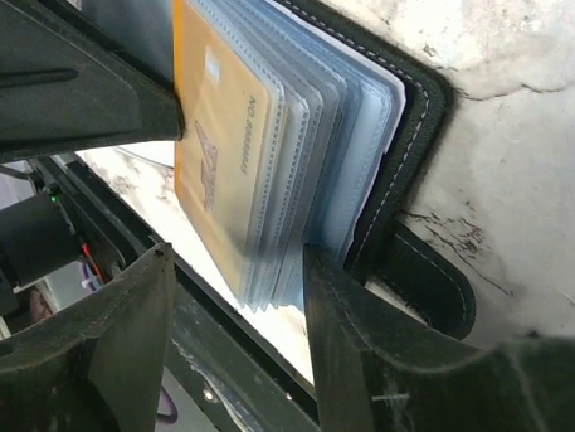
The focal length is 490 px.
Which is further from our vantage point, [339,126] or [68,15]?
[68,15]

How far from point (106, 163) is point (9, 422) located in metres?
0.261

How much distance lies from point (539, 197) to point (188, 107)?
0.337 feet

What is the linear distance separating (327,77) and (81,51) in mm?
81

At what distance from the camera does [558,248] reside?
0.329 ft

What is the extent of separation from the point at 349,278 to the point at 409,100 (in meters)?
0.041

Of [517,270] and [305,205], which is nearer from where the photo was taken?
[517,270]

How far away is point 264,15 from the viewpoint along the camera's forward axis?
122 millimetres

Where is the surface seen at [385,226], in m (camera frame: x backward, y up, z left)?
(-0.128, -0.002, -0.025)

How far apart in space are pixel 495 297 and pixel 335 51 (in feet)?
0.222

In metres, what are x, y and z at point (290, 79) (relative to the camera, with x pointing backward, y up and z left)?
(-0.110, 0.031, 0.000)

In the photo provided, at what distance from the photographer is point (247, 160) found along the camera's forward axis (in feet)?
0.424

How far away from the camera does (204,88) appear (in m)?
0.138

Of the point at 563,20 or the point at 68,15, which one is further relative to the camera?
the point at 68,15

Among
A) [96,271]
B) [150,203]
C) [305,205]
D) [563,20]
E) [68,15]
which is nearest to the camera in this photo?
[563,20]

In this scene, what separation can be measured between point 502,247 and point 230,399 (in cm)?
23.5

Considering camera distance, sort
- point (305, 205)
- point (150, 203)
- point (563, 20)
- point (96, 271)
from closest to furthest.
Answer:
point (563, 20) < point (305, 205) < point (150, 203) < point (96, 271)

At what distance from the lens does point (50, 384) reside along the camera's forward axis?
62 millimetres

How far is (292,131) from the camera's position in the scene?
0.113m

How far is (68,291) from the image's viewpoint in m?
0.559

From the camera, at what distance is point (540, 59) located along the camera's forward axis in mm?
86

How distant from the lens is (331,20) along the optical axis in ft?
0.370

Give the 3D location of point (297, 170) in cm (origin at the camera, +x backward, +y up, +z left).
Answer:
(-12.2, 1.1, -0.2)
